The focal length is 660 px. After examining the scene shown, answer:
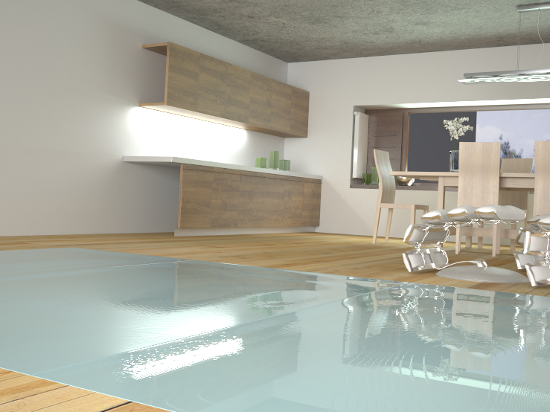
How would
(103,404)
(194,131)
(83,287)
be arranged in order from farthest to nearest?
(194,131) → (83,287) → (103,404)

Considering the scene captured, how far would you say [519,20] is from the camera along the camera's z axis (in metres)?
6.95

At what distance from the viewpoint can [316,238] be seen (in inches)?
300

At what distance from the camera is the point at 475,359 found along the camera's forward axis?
5.71ft

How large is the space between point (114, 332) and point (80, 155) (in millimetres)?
4765

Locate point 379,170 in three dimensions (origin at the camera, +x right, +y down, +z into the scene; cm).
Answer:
(112, -38, 704)

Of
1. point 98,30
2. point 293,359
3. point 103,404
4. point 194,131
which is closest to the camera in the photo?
point 103,404

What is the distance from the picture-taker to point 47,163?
603cm

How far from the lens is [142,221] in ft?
23.4

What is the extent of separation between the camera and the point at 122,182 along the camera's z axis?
6.86m

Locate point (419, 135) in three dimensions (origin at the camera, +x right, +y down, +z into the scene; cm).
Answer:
(199, -97, 905)

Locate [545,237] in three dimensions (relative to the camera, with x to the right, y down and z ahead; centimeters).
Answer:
(145, 17, 352)

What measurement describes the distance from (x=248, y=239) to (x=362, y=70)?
11.6 ft

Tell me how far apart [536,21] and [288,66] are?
147 inches

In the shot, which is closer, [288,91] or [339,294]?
[339,294]

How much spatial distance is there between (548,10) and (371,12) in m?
1.77

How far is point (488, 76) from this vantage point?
263 inches

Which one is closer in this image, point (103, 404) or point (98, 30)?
point (103, 404)

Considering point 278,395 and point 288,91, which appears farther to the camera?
point 288,91

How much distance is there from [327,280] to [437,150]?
5.95 meters

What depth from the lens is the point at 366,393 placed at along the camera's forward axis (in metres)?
1.38

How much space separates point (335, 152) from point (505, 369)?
7674 millimetres

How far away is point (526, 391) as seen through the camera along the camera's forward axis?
57.0 inches
